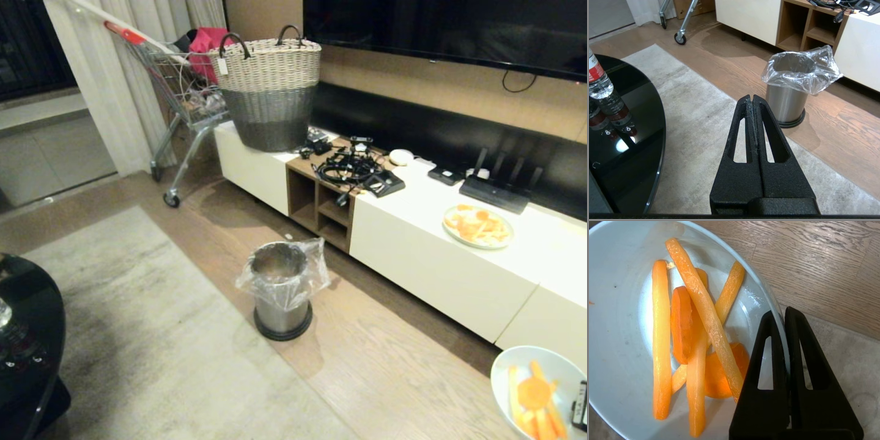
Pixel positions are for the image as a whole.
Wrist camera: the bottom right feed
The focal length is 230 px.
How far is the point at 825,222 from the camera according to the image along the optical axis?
2.058ft

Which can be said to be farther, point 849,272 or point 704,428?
point 849,272

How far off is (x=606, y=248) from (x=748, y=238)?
24.75 inches

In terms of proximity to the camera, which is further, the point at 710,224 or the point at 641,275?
the point at 710,224

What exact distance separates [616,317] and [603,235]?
0.05 metres

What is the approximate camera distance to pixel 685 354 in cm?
12.7

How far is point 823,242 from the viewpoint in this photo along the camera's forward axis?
0.64 metres

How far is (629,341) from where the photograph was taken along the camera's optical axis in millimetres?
158

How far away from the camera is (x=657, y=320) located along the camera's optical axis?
0.14 m

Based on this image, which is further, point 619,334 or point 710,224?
point 710,224

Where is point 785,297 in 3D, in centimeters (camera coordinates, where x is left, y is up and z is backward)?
(-15.4, 10.0, -69.8)

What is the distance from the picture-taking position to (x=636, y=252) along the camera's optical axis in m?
0.13

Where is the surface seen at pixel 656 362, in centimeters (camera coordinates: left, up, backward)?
(4.4, -1.8, -14.0)

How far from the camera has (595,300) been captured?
0.452 feet

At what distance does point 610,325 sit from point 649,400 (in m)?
0.05

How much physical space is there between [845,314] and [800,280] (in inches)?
6.64

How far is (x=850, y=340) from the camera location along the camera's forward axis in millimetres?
665

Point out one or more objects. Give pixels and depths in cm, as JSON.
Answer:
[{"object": "small round white dish", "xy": [603, 338], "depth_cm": 14.6}]
